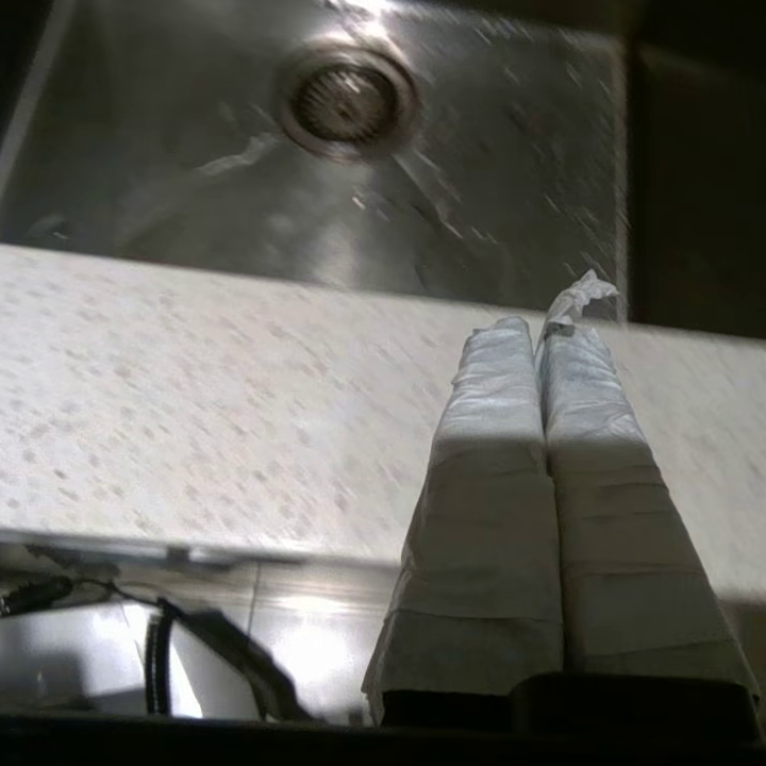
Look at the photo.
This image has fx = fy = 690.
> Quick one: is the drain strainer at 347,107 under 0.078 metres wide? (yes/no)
no
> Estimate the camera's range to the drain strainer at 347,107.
I'd estimate 0.56 metres.
